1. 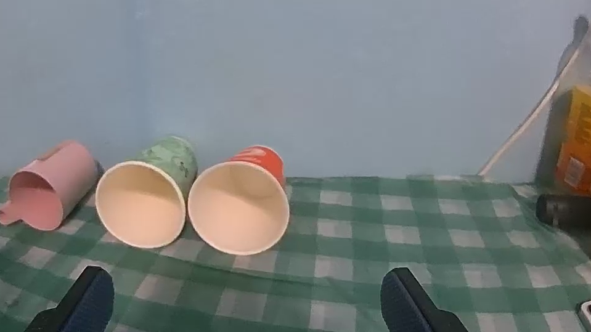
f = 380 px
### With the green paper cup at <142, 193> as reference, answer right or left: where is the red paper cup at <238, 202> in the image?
right

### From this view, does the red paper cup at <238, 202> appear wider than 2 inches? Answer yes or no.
yes

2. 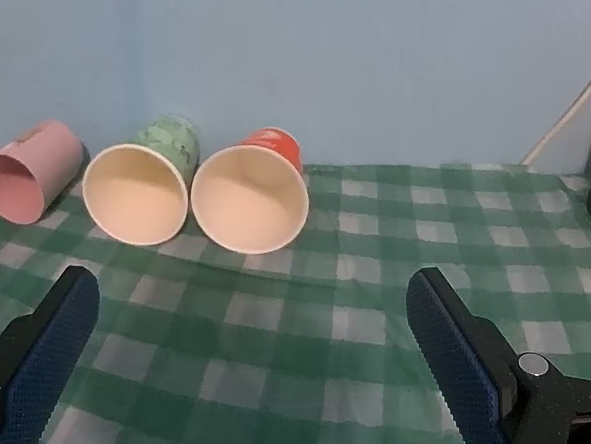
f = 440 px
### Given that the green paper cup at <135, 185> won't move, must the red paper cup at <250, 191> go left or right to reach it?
left

